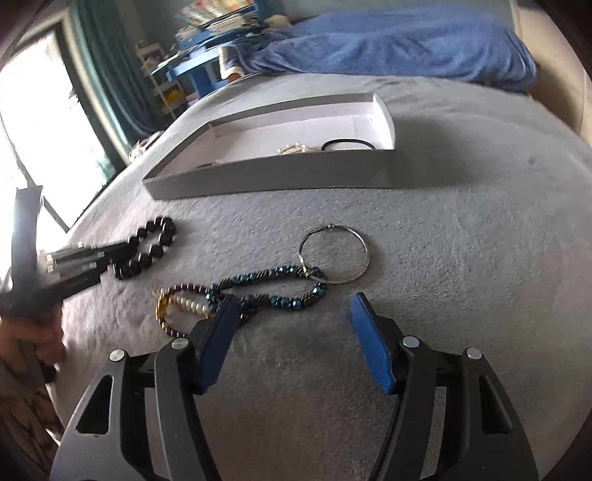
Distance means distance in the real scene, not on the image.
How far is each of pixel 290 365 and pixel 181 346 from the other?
60 mm

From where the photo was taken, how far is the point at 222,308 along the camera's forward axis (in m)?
0.102

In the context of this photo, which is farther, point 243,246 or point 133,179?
point 133,179

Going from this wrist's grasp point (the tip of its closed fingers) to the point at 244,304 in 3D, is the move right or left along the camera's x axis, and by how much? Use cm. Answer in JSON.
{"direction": "left", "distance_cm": 3.1}

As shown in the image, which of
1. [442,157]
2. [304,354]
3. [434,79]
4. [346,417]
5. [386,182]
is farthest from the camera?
[434,79]

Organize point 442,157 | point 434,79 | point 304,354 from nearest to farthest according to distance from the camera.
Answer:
point 304,354
point 442,157
point 434,79

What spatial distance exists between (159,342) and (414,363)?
0.155 metres

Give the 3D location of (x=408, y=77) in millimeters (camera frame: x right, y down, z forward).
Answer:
(364, -522, 510)

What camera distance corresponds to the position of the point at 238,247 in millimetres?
173

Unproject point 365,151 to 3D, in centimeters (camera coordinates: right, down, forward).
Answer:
(5.4, -6.8, 15.5)

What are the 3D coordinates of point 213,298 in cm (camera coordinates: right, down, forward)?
(-5.2, 3.7, 14.0)

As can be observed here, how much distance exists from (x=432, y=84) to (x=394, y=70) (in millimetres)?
265

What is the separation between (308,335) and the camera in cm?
11.6

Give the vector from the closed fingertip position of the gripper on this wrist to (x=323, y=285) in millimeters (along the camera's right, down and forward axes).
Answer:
(17, -11, 4)

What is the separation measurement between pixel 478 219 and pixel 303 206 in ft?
0.478

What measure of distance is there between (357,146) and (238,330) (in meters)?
0.216

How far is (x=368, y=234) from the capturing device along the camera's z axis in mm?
152

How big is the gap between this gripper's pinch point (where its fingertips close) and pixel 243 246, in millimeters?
68

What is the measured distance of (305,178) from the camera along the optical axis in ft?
0.626

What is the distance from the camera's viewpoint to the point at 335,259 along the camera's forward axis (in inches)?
5.71

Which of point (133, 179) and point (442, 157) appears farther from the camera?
point (133, 179)

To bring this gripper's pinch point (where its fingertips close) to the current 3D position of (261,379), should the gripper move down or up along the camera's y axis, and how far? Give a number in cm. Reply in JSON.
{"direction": "down", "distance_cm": 3.5}

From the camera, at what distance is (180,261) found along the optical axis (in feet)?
0.591

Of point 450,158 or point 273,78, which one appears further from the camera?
point 273,78

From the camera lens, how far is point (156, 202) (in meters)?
0.270

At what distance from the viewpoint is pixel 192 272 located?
6.59 inches

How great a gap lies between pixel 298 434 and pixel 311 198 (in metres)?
0.170
